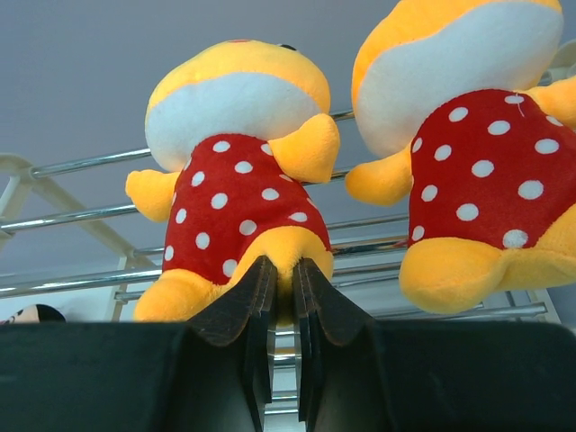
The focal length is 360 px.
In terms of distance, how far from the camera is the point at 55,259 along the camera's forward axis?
0.670 metres

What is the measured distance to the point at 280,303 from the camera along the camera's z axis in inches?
4.95

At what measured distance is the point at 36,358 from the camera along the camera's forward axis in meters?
0.031

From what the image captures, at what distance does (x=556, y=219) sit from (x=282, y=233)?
103 millimetres

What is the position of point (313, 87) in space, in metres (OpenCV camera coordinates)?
(0.015, -0.067, 0.187)

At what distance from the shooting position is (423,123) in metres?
0.181

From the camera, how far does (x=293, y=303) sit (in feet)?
0.376

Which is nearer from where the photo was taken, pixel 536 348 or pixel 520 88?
pixel 536 348

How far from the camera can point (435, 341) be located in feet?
0.103

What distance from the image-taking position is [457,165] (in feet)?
0.506

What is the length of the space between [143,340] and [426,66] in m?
0.179

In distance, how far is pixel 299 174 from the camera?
0.173 m

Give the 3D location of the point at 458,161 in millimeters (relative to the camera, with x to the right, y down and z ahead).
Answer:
(76, -23, 155)

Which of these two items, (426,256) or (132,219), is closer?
(426,256)

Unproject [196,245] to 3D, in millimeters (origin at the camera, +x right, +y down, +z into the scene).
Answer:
(-41, 14, 162)

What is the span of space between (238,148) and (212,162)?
0.014 m

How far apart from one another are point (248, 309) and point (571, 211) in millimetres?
120

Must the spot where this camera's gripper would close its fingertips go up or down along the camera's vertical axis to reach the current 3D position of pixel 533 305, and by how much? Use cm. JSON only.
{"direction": "down", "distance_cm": 6.3}

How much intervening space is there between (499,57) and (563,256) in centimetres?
9.3

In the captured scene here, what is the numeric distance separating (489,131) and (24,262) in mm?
803

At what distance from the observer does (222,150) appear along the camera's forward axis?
177 millimetres

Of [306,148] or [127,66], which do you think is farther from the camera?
[127,66]

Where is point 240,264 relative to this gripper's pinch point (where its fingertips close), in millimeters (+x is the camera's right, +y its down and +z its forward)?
(-16, 2, 1)

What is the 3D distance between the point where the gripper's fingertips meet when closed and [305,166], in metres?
0.048

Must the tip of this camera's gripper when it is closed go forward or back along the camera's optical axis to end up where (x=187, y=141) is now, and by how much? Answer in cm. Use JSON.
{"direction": "forward", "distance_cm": 3.8}

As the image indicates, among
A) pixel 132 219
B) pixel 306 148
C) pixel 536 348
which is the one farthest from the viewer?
pixel 132 219

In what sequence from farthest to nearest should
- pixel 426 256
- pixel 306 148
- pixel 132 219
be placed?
pixel 132 219, pixel 306 148, pixel 426 256
